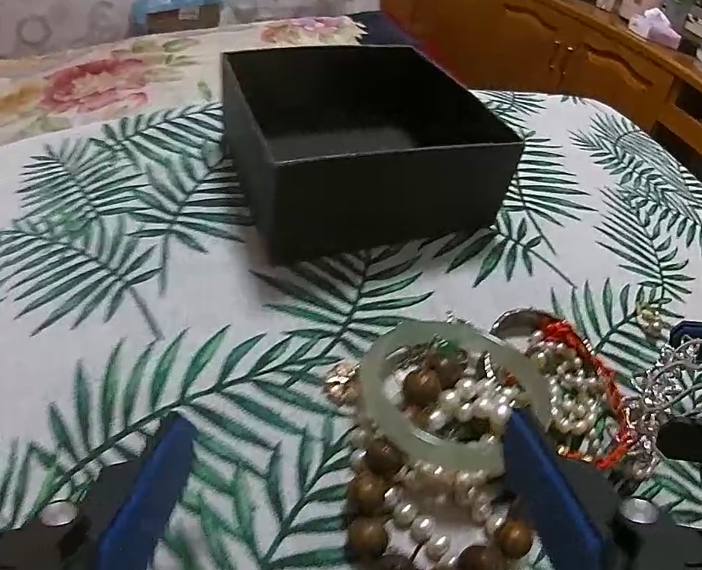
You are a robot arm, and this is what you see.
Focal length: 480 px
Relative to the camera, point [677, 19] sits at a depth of 45 inches.
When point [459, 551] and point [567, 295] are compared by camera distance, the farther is point [567, 295].
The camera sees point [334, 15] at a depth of 78 inches.
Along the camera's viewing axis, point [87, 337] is 7 inches out.
